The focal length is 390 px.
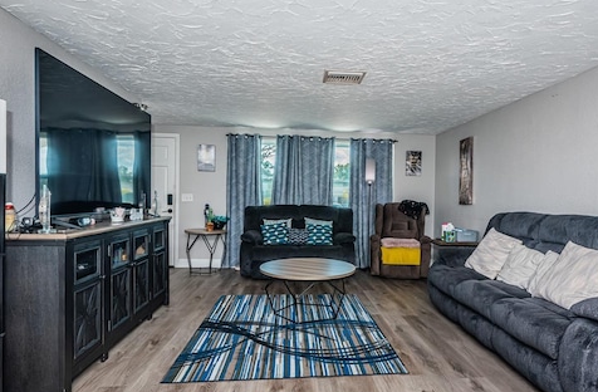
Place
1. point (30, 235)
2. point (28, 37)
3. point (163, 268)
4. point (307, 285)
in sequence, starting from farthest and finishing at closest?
point (307, 285)
point (163, 268)
point (28, 37)
point (30, 235)

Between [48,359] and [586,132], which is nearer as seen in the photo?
[48,359]

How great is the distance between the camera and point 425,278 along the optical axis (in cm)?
562

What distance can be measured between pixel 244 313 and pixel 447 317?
6.61 feet

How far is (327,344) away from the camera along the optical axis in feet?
10.4

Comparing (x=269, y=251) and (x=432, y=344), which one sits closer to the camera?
(x=432, y=344)

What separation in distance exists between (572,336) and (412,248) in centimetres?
352

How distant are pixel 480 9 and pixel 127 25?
2239 mm

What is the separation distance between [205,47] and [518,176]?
3467 millimetres

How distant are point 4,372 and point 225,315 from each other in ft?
6.09

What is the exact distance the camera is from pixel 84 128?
10.5 feet

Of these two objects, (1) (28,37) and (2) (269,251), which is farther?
(2) (269,251)

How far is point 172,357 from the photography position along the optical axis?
3.01 meters

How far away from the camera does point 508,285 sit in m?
3.22

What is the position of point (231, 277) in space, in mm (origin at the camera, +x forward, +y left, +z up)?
(5870, 960, -1184)

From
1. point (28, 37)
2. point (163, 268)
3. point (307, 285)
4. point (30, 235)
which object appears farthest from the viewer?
point (307, 285)

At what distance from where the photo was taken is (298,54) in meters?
3.10

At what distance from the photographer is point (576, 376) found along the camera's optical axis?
2027mm

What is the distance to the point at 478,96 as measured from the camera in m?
4.09

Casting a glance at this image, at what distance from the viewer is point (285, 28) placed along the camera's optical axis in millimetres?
2626

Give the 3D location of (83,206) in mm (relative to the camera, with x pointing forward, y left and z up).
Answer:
(3201, 1645, -83)

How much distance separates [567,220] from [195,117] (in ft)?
15.7

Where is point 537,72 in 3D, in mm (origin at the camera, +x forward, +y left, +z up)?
(3258, -2069, 1075)
